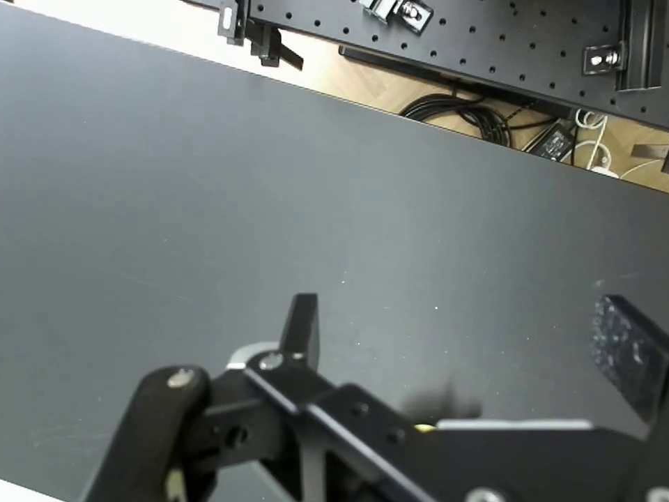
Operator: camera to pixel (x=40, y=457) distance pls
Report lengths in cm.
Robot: 80.0
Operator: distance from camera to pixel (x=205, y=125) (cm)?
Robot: 63.3
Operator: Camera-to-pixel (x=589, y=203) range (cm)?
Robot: 57.1
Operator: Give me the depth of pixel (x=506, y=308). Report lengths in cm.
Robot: 61.7
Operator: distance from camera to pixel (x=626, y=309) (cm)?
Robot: 14.0
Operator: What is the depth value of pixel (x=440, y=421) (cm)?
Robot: 66.8
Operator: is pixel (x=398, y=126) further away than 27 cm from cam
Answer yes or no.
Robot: yes
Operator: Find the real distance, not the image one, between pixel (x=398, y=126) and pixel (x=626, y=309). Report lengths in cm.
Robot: 47.8
